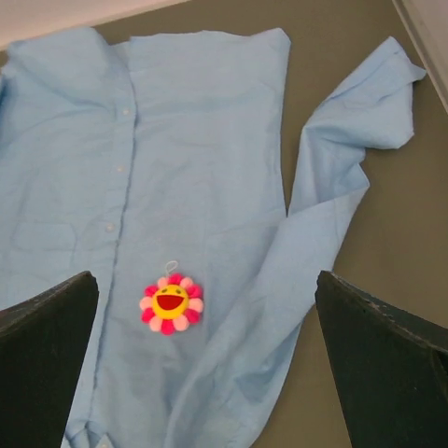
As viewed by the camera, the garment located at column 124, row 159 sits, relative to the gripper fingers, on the left.
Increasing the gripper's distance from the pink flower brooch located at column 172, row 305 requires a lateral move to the right.
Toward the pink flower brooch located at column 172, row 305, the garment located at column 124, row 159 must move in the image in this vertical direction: down.
